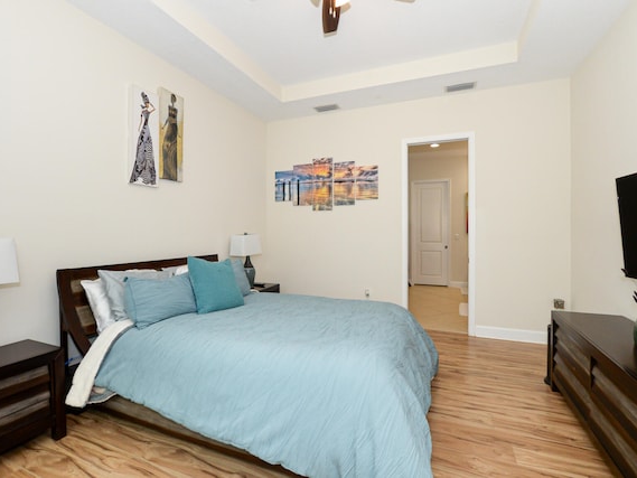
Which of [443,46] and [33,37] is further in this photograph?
[443,46]

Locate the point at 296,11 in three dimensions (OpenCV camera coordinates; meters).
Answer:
(-0.19, -1.92, 2.79)

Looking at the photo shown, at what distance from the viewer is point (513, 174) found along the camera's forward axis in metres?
3.78

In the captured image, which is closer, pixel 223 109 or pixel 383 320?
pixel 383 320

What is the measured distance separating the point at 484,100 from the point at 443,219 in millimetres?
3959

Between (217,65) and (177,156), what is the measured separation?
983 millimetres

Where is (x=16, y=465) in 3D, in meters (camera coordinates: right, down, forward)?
(-1.62, 1.21, 1.76)

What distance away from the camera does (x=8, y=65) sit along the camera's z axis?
6.83ft

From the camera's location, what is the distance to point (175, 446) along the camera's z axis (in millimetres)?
1937

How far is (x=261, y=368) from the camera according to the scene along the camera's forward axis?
1708mm

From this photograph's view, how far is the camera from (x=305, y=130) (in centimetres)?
471

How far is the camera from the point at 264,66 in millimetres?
3696

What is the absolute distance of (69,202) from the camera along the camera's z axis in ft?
7.93

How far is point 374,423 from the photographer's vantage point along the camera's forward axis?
57.3 inches

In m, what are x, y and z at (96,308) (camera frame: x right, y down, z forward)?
(-1.55, 0.49, 2.31)

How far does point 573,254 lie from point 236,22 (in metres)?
4.05

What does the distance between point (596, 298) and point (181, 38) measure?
170 inches

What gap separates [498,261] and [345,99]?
105 inches

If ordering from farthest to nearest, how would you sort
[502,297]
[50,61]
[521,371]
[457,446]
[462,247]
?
[462,247] → [502,297] → [521,371] → [50,61] → [457,446]

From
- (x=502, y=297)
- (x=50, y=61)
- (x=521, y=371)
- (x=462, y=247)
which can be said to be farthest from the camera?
(x=462, y=247)

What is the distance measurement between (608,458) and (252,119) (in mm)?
4666

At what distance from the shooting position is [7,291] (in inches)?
82.1

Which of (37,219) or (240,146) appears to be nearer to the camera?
(37,219)
